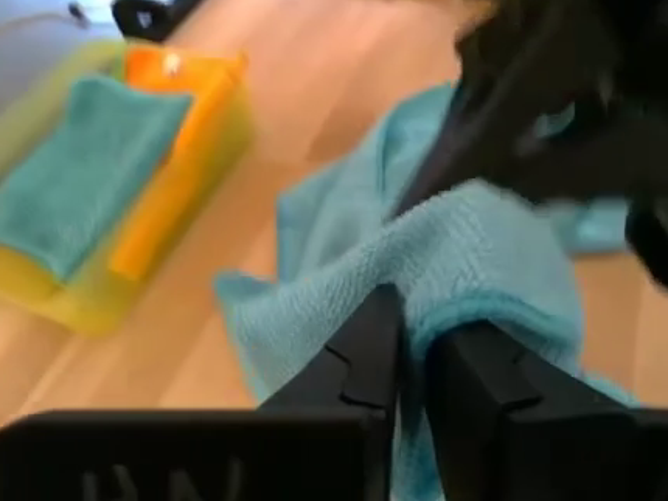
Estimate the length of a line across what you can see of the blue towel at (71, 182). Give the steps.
Real size ≈ 15.4 cm
Opposite edges: (19, 251), (140, 93)
Size in pixels = √((140 - 19)² + (251 - 93)²) = 199 px
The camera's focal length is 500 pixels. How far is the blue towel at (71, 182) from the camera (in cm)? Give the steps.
Distance from the camera = focal length · real size / size in pixels = 500 · 15.4 / 199 = 38.7 cm
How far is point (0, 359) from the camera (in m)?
0.37
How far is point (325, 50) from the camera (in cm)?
54.8
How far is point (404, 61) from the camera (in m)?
0.52
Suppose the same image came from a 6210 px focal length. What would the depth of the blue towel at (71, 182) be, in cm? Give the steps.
Distance from the camera = focal length · real size / size in pixels = 6210 · 15.4 / 199 = 480.6 cm
